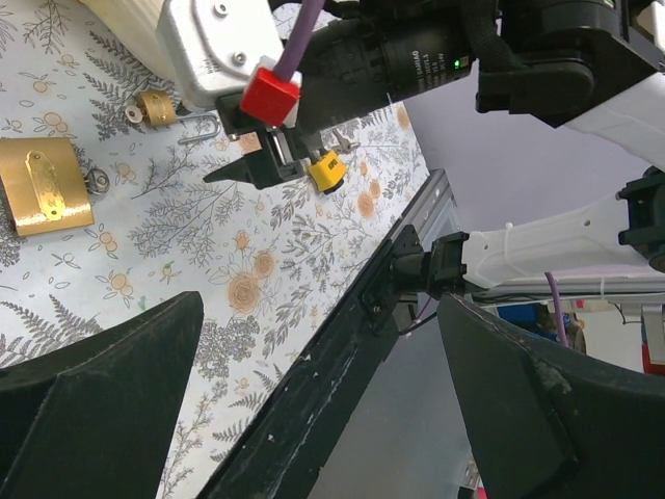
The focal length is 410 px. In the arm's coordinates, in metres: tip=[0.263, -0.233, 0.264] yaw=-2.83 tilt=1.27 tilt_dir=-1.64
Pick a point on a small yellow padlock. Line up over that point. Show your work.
Small yellow padlock: at (328, 172)
Where the gripper would land: (74, 319)
Gap right in the picture ≈ 0.251 m
Gap up in the picture ≈ 0.189 m
Picture right, in the arm's axes = (cos(yaw), sin(yaw)) = (cos(-2.83), sin(-2.83)) = (-0.952, -0.307)
Picture up, in the arm's axes = (-sin(yaw), cos(yaw)) = (0.307, -0.952)
Move = gap right · picture right + gap up · picture up = 0.251 · (-0.952, -0.307) + 0.189 · (0.307, -0.952) = (-0.181, -0.257) m
Goal = tip + move = (0.263, -0.233) + (-0.181, -0.257) = (0.082, -0.490) m
Length of the move = √((-0.181)² + (-0.257)²) = 0.314 m
Lined up to begin with (within 0.02 m)? 0.314 ≥ 0.02, so no
